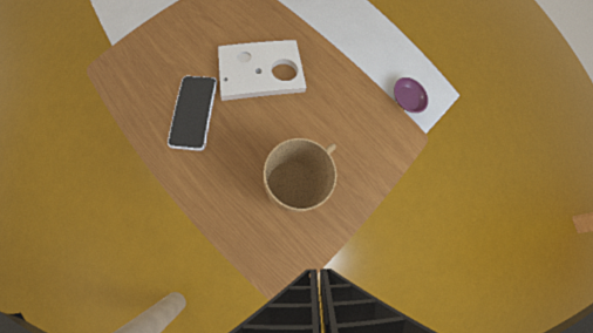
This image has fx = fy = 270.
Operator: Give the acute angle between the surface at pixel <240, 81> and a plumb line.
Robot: 90 deg
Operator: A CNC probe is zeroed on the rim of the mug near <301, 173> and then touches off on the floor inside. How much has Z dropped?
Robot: 0.095 m
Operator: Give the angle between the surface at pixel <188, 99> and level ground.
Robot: 0 deg
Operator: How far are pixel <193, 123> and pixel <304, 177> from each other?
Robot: 0.211 m
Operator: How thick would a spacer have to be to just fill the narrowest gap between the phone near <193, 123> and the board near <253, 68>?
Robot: 0.007 m
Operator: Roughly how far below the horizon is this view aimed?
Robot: 74 deg
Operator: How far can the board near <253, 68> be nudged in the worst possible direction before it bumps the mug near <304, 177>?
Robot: 0.125 m
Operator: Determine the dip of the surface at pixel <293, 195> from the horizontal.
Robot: 0 deg
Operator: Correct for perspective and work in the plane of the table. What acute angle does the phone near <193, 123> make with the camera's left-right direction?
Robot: 87 deg
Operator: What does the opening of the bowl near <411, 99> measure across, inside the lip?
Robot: 0.076 m
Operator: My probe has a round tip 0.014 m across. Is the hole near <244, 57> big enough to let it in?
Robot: yes
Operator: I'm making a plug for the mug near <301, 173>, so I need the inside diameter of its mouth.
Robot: 0.093 m
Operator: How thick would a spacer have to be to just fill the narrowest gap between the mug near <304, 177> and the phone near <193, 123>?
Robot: 0.117 m
